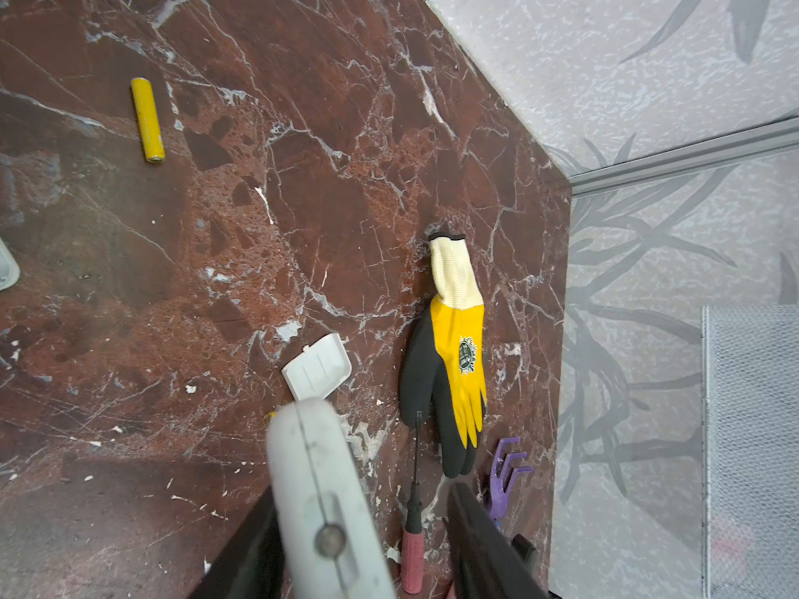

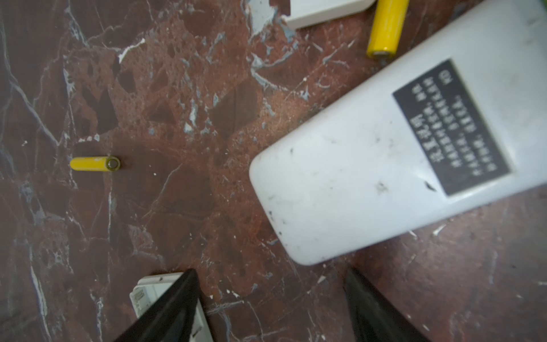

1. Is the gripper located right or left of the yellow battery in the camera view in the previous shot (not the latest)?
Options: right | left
right
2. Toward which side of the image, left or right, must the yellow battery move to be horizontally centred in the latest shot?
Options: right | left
left
